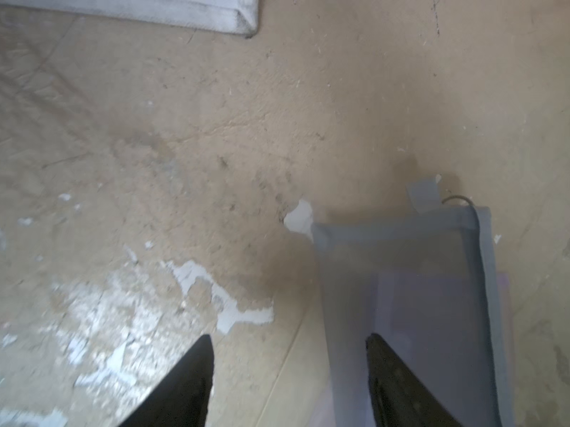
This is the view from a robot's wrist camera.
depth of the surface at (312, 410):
15.2 cm.
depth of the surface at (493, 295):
18.6 cm.
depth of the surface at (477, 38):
19.3 cm.
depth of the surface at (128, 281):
13.2 cm.
